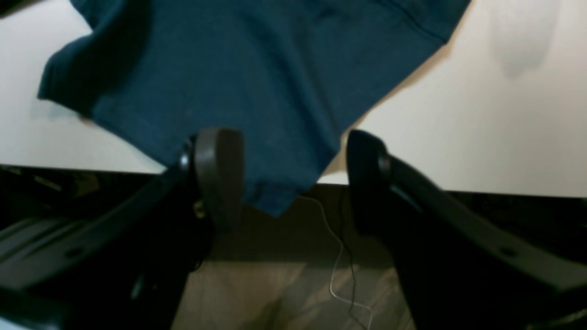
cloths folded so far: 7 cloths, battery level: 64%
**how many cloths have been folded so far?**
7 cloths have been folded so far.

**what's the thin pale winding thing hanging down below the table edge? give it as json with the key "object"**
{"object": "cable"}

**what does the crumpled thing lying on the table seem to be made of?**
it seems to be made of soft woven fabric.

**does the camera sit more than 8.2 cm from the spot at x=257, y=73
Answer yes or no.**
yes

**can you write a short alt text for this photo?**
a dark teal cloth lies on a white table and hangs over its edge, with two black gripper fingers in front.

